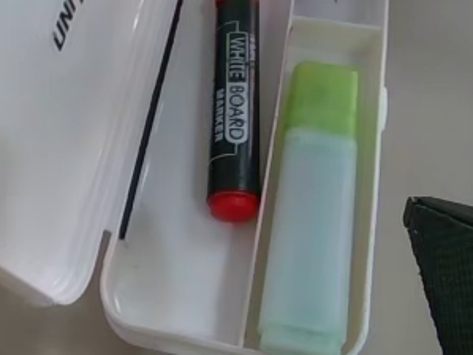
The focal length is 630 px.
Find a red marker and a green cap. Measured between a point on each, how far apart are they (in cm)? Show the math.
Red marker: at (233, 167), depth ≈ 21.1 cm
Green cap: at (325, 91), depth ≈ 22.2 cm
Difference across the image ≈ 4.3 cm
Depth difference = 22.2 - 21.1 = 1.1 cm
Total distance = sqrt(difference across the image^2 + depth difference^2) = sqrt(4.3^2 + 1.1^2) = 4.4 cm
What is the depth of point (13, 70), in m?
0.175
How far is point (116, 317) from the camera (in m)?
0.196
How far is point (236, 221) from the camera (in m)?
0.215
